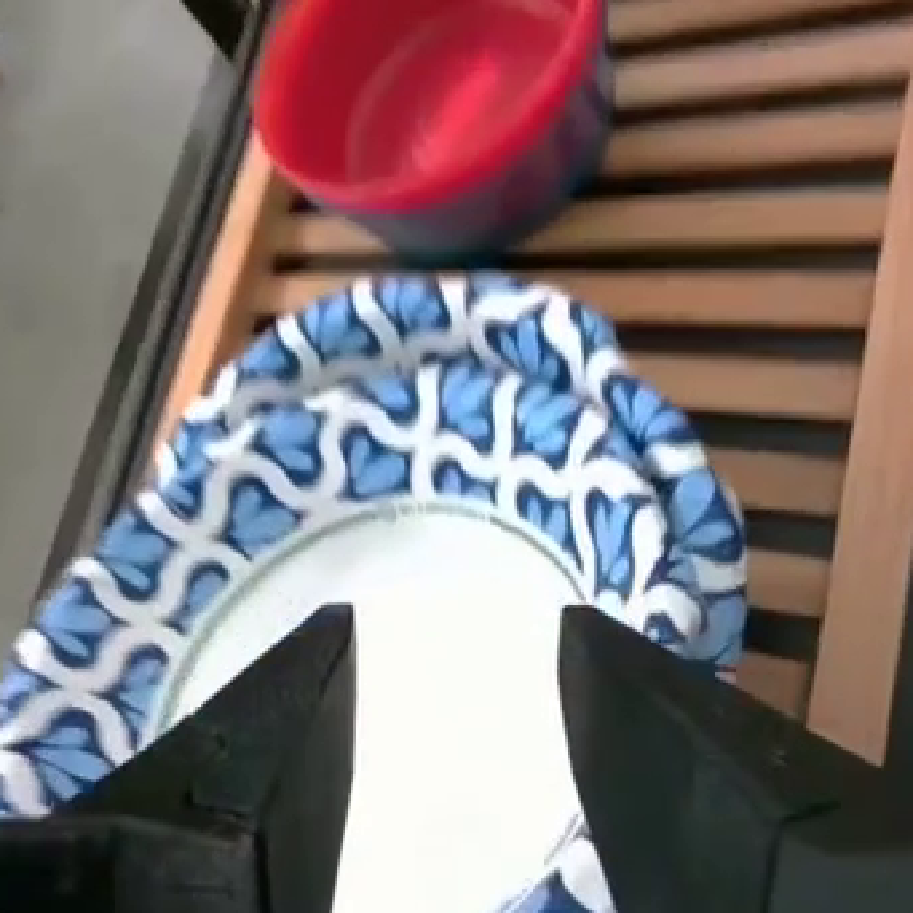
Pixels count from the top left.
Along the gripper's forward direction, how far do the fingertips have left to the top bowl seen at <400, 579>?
roughly 13.4 centimeters

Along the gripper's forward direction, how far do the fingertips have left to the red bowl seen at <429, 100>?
roughly 24.8 centimeters

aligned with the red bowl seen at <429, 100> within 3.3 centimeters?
no

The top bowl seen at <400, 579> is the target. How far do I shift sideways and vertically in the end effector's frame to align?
left by 0.5 centimeters; down by 5.6 centimeters

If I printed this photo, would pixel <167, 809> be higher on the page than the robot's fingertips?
no

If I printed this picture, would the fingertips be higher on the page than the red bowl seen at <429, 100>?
no

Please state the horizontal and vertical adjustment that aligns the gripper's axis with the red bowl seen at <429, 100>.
right by 0.7 centimeters; up by 8.2 centimeters

